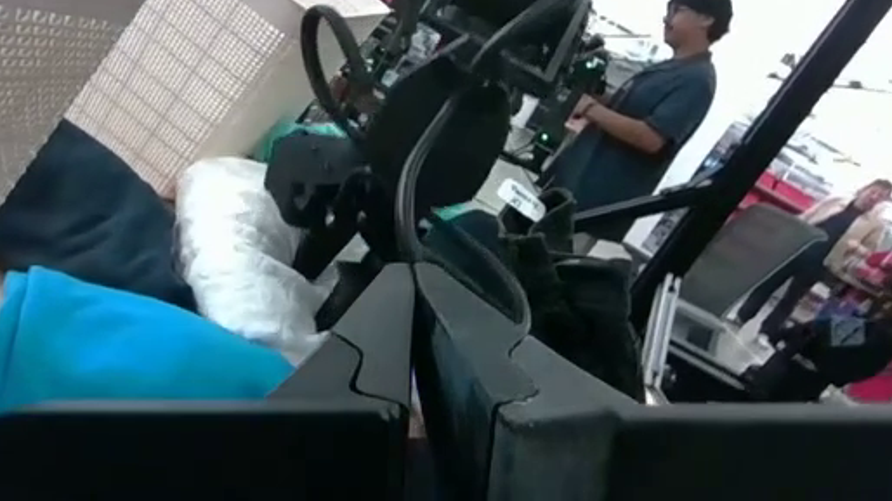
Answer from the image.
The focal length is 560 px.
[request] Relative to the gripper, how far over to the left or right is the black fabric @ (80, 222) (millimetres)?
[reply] left: 182 mm
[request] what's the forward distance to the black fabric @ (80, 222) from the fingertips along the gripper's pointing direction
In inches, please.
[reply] 8.4 in
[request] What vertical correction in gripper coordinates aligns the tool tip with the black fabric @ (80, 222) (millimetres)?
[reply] down: 76 mm
